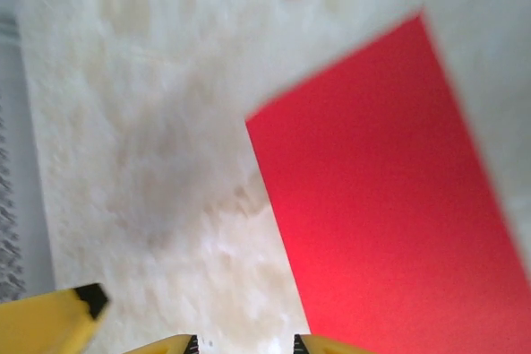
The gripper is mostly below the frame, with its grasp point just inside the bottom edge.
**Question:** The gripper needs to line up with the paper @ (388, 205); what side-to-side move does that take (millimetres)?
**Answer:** About 63 millimetres to the right, I think.

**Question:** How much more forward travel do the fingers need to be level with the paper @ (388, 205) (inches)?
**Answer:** 2.9 inches ahead.

